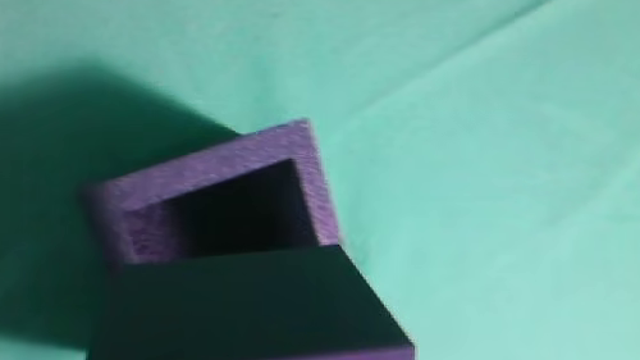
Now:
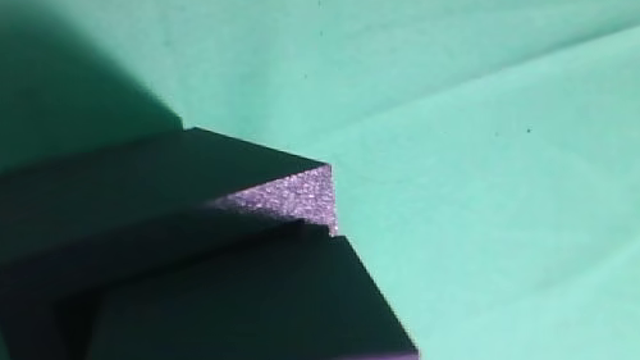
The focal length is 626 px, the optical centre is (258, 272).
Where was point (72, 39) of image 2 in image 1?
[121, 81]
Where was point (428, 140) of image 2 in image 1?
[420, 113]
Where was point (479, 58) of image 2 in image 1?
[451, 38]
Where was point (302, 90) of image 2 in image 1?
[306, 89]
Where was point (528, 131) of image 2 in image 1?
[509, 91]
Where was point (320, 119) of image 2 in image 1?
[325, 110]
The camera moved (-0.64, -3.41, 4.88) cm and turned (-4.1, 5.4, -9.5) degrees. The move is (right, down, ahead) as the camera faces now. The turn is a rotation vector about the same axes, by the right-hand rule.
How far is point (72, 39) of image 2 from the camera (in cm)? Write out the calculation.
Match in image 1: (121, 81)
Lens distortion: small
Without the rotation = (121, 81) rotated by (4.1, -5.4, 9.5) degrees = (93, 0)
Disparity in y = 0 - 39 = -39 px
Pixels from centre = 0 - 272 = -272 px
Depth = (focal length * move down - pixels from centre * move ahead) / disparity = (626 * (-3.41) - (-272) * 4.88) / (-39) = (-2134.66 - (-1327.36)) / (-39) = -807.3 / (-39) = 20.7 cm
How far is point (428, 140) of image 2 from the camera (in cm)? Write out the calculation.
Match in image 1: (420, 113)
Lens distortion: small
Without the rotation = (420, 113) rotated by (4.1, -5.4, 9.5) degrees = (389, 93)
Disparity in y = 93 - 140 = -47 px
Pixels from centre = 93 - 272 = -179 px
Depth = (focal length * move down - pixels from centre * move ahead) / disparity = (626 * (-3.41) - (-179) * 4.88) / (-47) = (-2134.66 - (-873.52)) / (-47) = -1261.14 / (-47) = 26.8 cm
